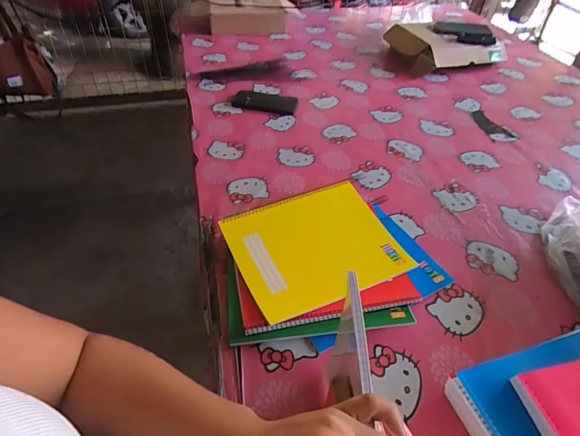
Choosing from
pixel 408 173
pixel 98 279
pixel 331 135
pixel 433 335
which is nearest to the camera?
pixel 433 335

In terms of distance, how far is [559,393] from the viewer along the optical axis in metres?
0.397

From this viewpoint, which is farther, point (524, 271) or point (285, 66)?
point (285, 66)

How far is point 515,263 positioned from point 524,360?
24.2 centimetres

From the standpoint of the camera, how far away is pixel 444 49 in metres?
1.137

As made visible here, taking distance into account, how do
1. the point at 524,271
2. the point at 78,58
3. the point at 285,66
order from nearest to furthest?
the point at 524,271 < the point at 285,66 < the point at 78,58

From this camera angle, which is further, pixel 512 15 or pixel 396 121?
pixel 512 15

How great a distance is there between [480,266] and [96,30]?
5.282ft

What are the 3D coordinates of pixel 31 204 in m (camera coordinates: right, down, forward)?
(-1.257, -0.066, 1.788)

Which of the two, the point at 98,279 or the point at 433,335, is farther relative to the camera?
the point at 98,279

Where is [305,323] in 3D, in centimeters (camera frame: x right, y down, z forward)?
(2.1, 14.1, 50.3)

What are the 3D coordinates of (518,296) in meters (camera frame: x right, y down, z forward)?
(0.351, 0.120, 0.583)

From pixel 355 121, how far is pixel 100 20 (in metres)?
1.142

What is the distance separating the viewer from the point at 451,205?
719 mm

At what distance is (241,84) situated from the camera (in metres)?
1.049

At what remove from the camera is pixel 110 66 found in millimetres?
2105

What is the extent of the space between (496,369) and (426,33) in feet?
3.663

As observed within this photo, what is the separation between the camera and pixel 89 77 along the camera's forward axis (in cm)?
168.4

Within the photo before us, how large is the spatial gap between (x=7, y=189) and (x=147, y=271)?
0.783m

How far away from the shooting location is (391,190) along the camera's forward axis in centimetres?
74.2

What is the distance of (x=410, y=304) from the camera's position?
0.528 m

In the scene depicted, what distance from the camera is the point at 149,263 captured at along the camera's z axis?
1.759m

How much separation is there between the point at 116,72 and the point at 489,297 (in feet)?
7.135
